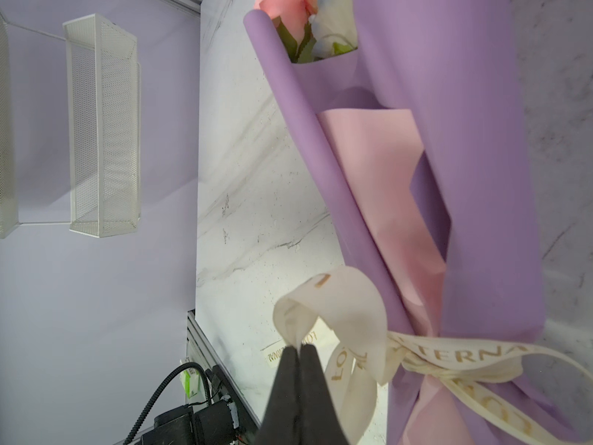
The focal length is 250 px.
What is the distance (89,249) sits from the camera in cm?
53.4

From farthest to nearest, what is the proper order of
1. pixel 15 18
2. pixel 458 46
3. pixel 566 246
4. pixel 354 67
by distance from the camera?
pixel 15 18 > pixel 354 67 > pixel 566 246 > pixel 458 46

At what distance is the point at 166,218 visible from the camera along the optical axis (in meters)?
0.618

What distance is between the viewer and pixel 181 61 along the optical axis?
580 mm

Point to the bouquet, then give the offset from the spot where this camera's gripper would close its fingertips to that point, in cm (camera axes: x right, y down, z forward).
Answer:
(476, 193), offset (6.1, -5.7, -1.2)

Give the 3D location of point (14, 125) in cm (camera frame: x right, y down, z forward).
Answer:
(-49.1, -15.9, 42.9)

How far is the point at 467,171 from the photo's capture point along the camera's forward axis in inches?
3.21

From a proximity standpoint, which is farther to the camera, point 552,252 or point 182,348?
point 182,348

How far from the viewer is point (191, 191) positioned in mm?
638

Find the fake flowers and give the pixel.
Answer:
[284,12]

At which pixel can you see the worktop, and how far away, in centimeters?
(254, 193), 38.3 centimeters

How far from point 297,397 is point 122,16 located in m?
0.717

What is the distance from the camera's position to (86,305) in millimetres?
547

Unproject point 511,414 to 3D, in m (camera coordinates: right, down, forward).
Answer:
(0.089, 0.074, 0.105)

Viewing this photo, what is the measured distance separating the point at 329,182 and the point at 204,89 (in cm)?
52.6

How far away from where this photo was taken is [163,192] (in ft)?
1.978

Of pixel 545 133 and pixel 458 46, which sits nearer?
pixel 458 46

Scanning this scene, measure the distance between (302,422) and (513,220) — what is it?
95 millimetres

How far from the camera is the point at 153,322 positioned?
2.099 ft

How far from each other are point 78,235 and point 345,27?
0.616 m

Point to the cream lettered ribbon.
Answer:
(353, 305)
